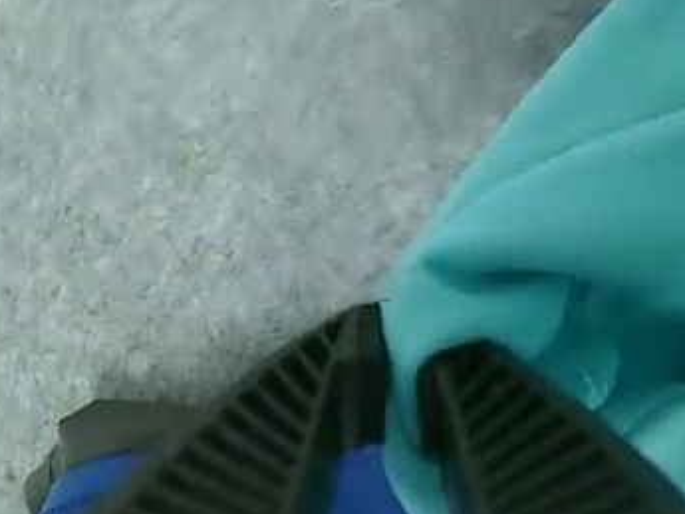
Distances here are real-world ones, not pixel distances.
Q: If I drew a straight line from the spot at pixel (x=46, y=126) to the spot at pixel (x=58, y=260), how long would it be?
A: 4.6 centimetres
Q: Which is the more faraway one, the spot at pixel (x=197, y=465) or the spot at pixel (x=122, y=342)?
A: the spot at pixel (x=122, y=342)
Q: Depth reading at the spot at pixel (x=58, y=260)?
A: 31.4 centimetres
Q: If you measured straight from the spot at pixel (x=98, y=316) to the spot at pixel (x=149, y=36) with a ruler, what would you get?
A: 9.3 centimetres
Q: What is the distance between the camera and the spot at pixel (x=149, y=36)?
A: 29.5 centimetres
